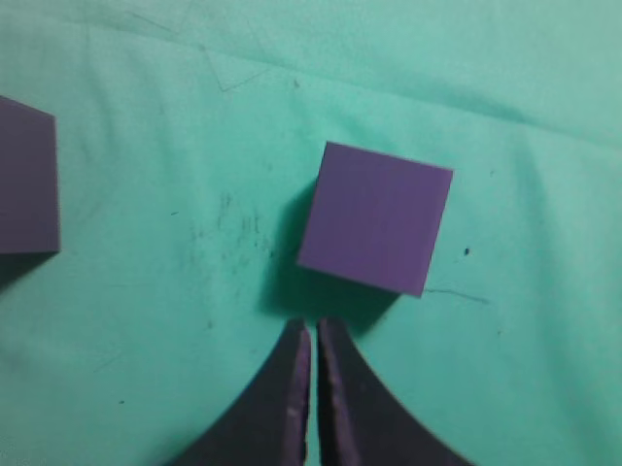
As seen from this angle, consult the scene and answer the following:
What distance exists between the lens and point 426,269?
0.200 m

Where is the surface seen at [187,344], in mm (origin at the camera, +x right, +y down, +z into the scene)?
(-71, 72, 269)

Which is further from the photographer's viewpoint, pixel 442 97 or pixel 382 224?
pixel 442 97

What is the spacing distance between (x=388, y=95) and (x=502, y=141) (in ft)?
0.214

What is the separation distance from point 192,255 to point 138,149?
0.070 meters

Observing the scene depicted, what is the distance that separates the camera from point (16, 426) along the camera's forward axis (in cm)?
27.8

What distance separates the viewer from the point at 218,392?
26.5 cm

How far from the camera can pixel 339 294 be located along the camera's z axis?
260 mm

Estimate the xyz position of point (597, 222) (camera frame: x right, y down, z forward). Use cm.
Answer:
(14.4, 0.4, 24.4)

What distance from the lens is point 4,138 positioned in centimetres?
24.3

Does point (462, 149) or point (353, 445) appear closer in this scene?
point (353, 445)

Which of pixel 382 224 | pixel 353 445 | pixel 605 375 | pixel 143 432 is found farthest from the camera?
pixel 143 432

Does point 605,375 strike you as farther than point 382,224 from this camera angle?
Yes

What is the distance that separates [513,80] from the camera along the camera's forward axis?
0.252 m

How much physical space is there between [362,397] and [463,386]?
19.1 cm

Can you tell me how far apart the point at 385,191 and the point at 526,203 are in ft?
0.300

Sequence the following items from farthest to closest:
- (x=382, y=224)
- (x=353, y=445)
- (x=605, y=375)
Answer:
(x=605, y=375) > (x=382, y=224) > (x=353, y=445)

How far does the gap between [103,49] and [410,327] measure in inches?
9.47

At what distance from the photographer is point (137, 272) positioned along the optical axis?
0.902ft

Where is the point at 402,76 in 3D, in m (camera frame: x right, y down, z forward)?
(0.049, -0.076, 0.261)

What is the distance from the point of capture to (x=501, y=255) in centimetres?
25.0

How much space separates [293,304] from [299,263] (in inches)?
2.45

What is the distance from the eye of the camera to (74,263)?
11.03 inches
